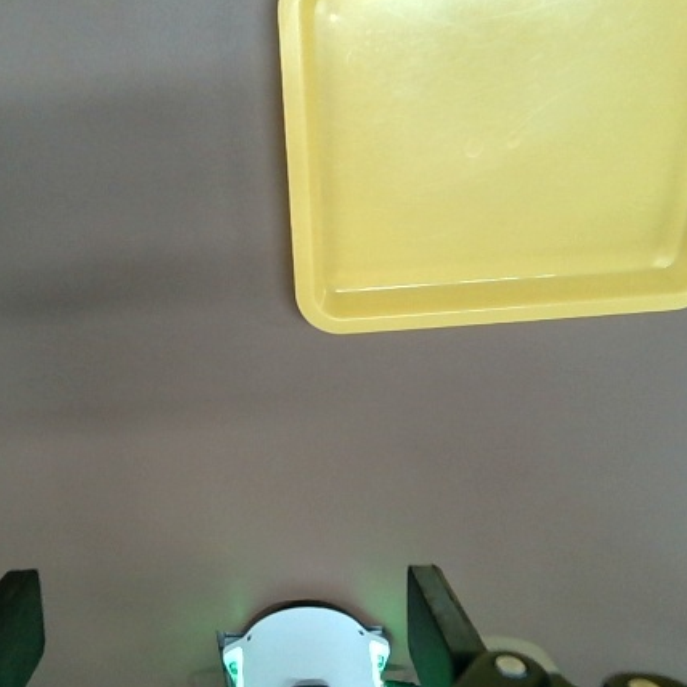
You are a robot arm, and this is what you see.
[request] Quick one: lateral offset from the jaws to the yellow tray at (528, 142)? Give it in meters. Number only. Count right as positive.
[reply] 0.205
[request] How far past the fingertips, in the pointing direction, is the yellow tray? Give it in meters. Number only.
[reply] 0.308
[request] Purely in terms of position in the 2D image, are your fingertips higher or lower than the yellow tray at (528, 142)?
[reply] lower
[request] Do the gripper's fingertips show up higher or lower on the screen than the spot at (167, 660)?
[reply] higher
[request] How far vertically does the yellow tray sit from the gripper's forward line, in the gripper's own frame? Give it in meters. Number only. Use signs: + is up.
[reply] 0.179
